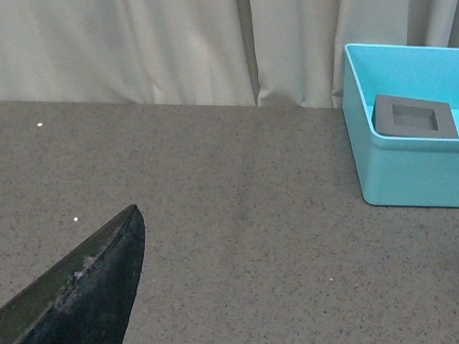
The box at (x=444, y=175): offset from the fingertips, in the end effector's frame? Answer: right by 17.1 cm, then down by 19.2 cm, then forward by 28.9 cm
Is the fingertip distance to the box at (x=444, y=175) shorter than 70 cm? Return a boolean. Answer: true
